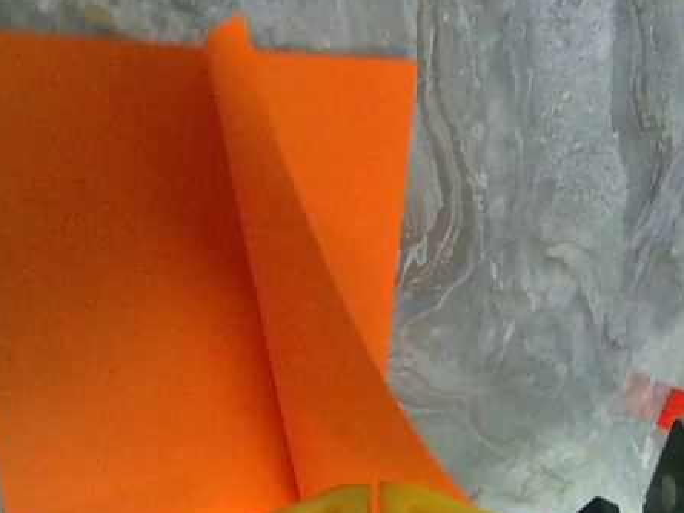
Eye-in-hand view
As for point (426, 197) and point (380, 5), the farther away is point (426, 197).
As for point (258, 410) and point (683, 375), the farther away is point (683, 375).
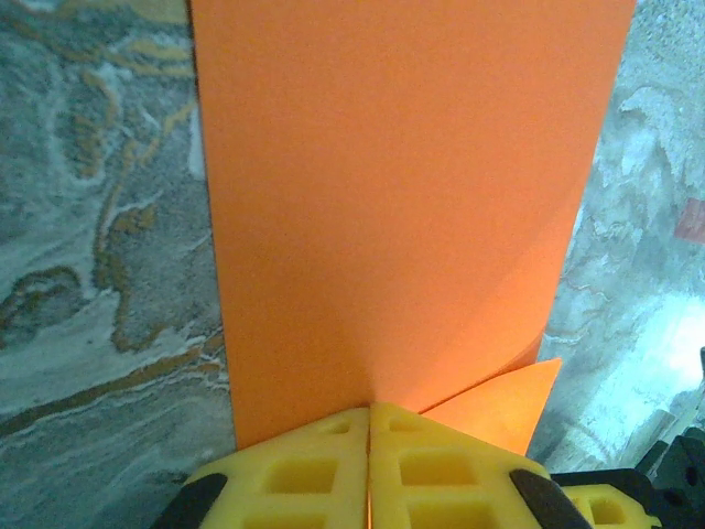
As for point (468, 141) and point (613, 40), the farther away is point (613, 40).
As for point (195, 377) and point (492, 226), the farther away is point (492, 226).
